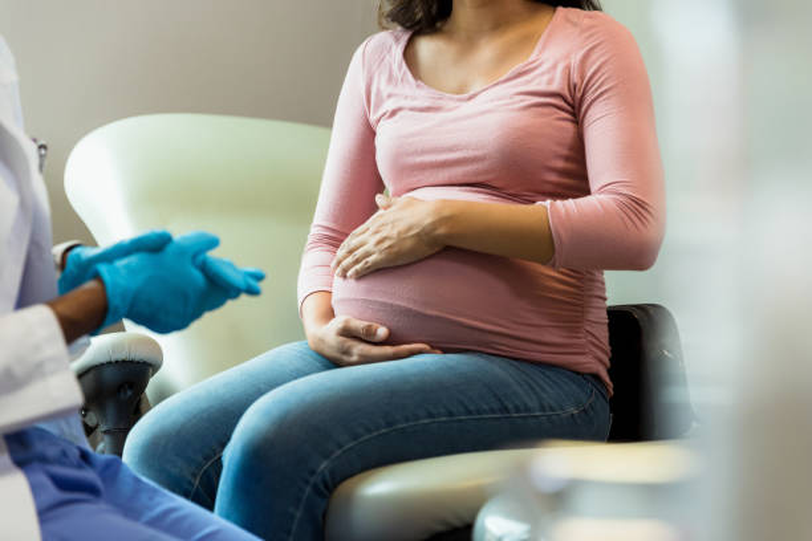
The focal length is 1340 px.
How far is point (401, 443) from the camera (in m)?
1.64
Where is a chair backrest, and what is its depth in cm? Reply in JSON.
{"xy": [214, 199], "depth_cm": 241.1}
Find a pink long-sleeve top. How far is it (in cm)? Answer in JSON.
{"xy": [500, 159], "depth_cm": 183.6}
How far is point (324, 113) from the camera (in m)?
3.27
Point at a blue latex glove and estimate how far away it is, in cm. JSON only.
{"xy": [173, 284], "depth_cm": 141.0}
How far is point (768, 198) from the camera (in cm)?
83.1
